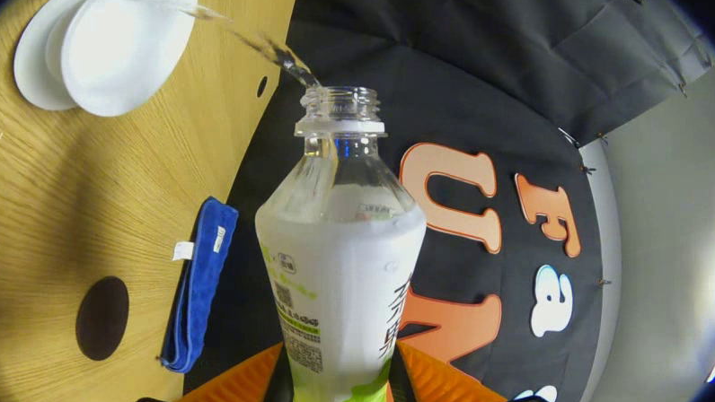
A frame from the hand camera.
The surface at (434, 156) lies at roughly 0.705 m from the camera.
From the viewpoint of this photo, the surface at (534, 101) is 0.950 m away.
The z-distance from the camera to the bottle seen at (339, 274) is 0.080 m.
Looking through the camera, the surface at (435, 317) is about 0.547 m away.
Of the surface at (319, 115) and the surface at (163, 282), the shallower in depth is the surface at (319, 115).
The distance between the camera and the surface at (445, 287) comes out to 0.581 m.
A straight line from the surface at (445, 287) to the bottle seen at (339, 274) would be 0.569 m long.
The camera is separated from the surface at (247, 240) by 0.538 m.
